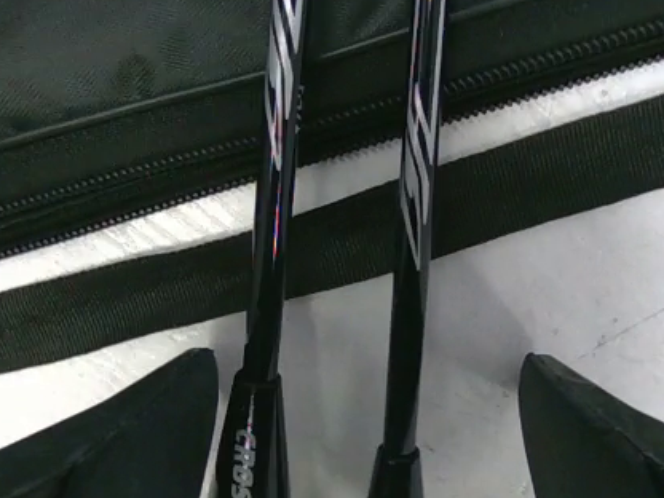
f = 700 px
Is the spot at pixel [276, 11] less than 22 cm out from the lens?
Yes
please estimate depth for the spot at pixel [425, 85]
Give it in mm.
124 mm
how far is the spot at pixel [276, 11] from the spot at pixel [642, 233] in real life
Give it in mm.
81 mm
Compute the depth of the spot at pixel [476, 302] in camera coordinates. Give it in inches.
5.5 in
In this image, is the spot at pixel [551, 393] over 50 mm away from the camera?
Yes
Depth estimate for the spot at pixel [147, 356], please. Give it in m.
0.151 m
